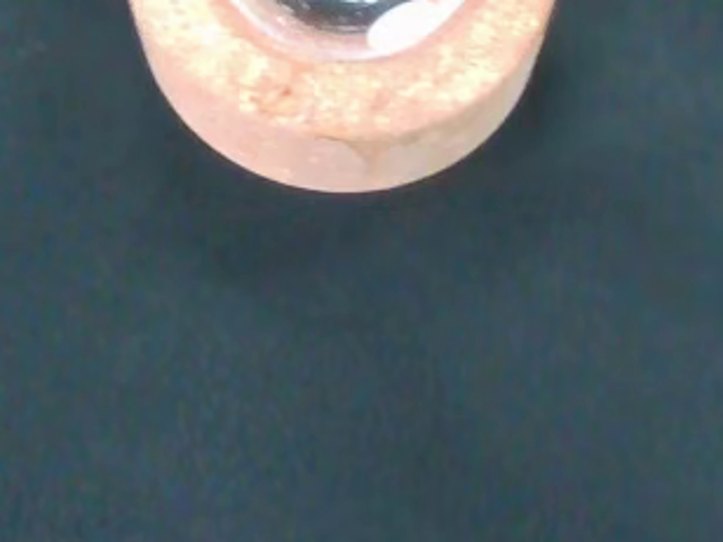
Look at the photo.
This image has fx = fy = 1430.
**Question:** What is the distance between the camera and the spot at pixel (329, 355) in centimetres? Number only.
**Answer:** 26.5

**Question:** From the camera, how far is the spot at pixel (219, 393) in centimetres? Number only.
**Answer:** 26.2

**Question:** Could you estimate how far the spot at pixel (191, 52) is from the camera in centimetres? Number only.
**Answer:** 25.0

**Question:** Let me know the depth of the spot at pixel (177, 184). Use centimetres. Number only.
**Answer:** 27.3

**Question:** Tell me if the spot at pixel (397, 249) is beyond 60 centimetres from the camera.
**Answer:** no

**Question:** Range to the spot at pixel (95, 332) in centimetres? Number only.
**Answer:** 26.4

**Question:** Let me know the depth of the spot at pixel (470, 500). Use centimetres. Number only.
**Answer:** 25.8

